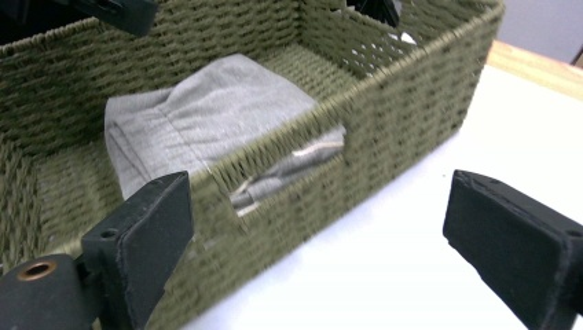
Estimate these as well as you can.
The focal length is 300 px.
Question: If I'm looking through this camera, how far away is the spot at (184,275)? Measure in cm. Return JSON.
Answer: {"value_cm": 17.2}

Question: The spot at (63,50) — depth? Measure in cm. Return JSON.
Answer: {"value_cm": 27.9}

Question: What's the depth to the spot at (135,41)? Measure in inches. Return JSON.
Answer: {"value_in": 12.3}

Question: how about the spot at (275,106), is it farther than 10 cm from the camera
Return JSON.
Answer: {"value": true}

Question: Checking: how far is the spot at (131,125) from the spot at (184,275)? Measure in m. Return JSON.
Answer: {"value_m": 0.198}

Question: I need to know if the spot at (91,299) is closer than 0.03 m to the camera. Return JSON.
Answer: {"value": false}

